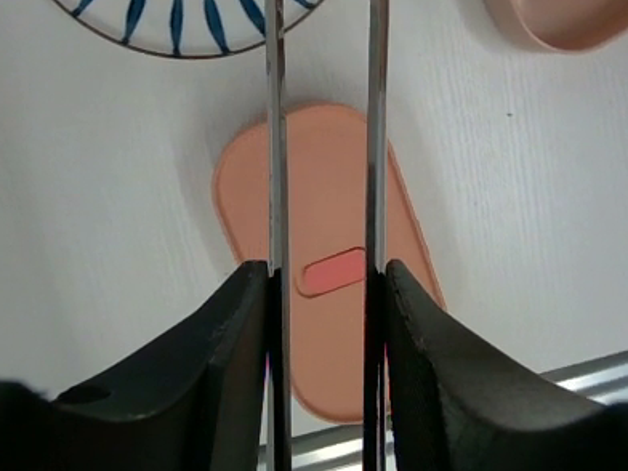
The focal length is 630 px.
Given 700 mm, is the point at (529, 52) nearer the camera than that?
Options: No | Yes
Yes
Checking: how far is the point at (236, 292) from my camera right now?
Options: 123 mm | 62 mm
123 mm
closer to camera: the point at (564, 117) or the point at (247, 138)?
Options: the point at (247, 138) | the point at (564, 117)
the point at (247, 138)
